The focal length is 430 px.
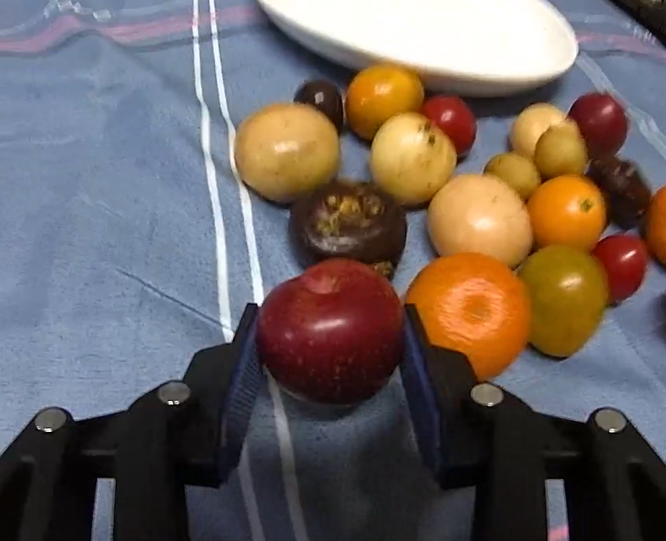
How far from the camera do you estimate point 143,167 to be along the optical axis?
0.177 meters

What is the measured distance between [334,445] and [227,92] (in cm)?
19.2

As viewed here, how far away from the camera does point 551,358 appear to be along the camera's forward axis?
5.81 inches

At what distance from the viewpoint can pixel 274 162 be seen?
161 millimetres

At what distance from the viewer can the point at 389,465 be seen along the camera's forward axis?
122 mm

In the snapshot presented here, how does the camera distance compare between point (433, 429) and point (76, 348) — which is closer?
point (433, 429)

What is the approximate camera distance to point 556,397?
138 mm

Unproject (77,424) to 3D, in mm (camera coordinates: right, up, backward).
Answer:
(-52, -34, -73)

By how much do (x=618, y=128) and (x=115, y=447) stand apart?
0.274 meters

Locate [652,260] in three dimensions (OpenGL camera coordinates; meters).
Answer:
(0.173, -0.002, -0.183)

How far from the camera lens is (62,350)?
0.128m

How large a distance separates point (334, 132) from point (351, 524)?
0.486 ft

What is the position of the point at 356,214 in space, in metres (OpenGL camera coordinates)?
(0.008, 0.020, -0.149)

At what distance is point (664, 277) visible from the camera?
0.177 meters

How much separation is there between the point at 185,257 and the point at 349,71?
0.153 m

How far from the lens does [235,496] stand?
11.0cm

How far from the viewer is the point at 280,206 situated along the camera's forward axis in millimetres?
174

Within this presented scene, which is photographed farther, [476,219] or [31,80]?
[31,80]

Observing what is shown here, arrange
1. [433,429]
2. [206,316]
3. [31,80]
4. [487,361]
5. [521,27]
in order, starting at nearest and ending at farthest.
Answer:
[433,429] → [487,361] → [206,316] → [31,80] → [521,27]

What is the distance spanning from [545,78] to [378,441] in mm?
213

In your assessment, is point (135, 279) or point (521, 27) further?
point (521, 27)

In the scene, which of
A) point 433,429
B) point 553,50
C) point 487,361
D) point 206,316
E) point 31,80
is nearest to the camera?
point 433,429

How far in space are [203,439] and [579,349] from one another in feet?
0.479
